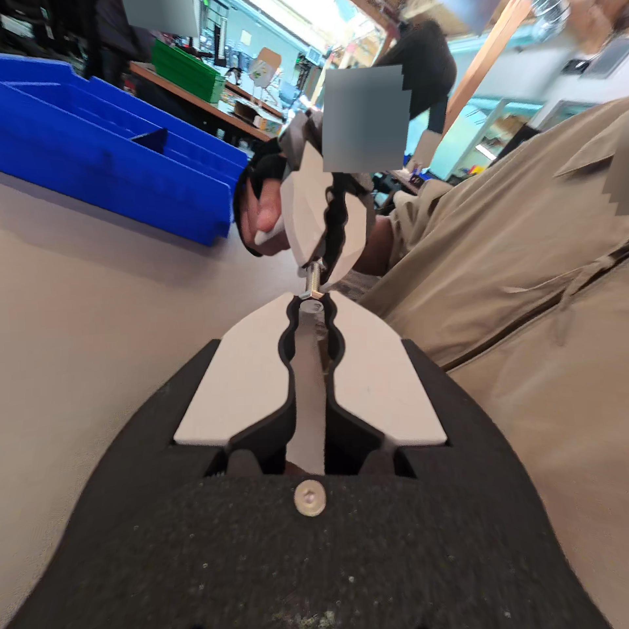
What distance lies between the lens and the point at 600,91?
2.81m

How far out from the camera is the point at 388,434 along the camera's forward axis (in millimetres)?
64

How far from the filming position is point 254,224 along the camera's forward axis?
0.735ft

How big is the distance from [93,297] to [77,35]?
14.447 feet

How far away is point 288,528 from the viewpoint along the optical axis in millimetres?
45

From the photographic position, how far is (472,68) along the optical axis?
304.1 centimetres

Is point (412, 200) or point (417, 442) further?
point (412, 200)

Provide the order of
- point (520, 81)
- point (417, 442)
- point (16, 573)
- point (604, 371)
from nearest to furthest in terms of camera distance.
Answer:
point (417, 442), point (16, 573), point (604, 371), point (520, 81)

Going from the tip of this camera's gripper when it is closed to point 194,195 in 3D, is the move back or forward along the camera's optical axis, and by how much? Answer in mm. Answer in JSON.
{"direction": "forward", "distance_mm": 198}

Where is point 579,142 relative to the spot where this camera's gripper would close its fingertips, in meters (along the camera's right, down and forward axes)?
(0.274, -0.168, 0.128)

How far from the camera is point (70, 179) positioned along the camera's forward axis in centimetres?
32.4

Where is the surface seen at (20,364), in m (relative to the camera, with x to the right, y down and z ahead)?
(-0.209, 0.035, 0.187)

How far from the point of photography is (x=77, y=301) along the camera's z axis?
0.24 metres

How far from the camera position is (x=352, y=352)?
8.9cm

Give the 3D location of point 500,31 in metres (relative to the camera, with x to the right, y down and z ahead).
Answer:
(1.961, -2.993, 2.789)

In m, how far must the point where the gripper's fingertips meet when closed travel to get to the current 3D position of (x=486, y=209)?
0.29

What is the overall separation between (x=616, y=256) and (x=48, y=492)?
1.348ft

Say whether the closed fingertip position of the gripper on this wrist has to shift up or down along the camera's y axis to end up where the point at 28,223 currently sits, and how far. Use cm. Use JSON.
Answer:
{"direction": "up", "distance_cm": 8.7}

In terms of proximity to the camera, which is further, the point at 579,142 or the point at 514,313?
the point at 579,142

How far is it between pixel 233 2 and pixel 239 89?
13.154 ft

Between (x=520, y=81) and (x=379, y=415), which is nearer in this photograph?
(x=379, y=415)

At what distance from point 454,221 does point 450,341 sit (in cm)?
16.4

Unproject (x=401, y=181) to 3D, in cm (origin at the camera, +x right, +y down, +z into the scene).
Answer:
(77.3, -118.6, 234.4)

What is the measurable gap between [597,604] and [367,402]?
19.5 cm

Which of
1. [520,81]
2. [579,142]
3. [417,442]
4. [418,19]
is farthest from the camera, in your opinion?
[418,19]

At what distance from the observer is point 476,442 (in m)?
0.06

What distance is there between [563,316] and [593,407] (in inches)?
2.83
